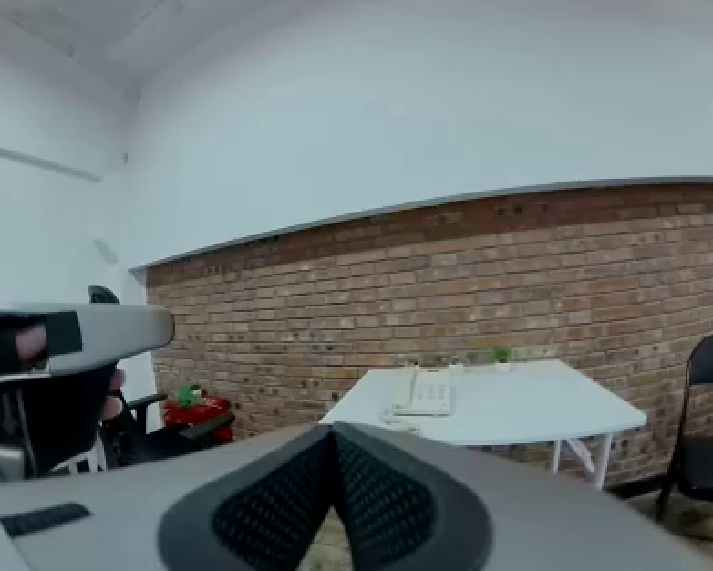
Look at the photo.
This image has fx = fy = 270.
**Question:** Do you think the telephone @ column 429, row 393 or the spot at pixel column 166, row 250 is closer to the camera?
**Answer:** the telephone @ column 429, row 393

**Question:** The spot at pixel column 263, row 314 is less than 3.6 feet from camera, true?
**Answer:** no

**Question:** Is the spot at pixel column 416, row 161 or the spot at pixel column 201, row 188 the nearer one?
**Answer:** the spot at pixel column 416, row 161

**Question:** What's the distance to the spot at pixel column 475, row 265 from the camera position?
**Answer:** about 3.5 feet

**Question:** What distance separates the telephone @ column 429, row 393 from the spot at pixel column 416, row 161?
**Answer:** about 2.7 feet

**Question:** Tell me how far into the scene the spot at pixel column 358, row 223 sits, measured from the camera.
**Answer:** about 4.1 feet

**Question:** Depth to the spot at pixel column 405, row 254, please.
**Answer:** about 3.8 feet

